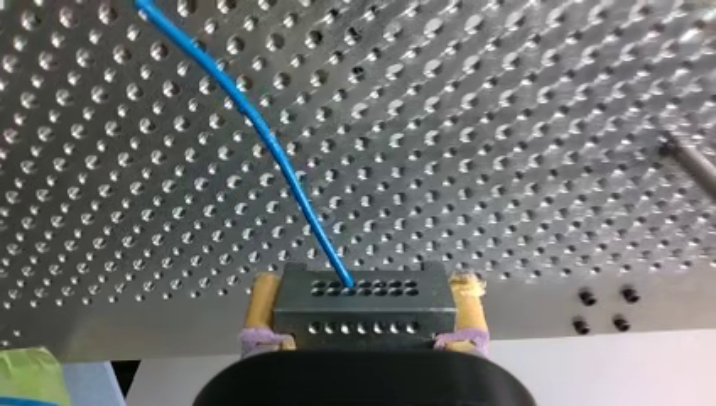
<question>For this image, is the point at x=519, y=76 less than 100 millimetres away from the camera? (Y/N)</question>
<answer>N</answer>
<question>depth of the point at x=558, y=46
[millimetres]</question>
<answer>Its depth is about 256 millimetres.</answer>
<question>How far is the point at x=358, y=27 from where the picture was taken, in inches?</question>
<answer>9.9 inches, roughly.</answer>
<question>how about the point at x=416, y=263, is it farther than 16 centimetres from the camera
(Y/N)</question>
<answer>Y</answer>
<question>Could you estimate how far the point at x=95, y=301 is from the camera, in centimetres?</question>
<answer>Close to 36.8 centimetres.</answer>
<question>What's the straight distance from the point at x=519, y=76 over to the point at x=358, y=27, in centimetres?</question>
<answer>Roughly 8.7 centimetres.</answer>
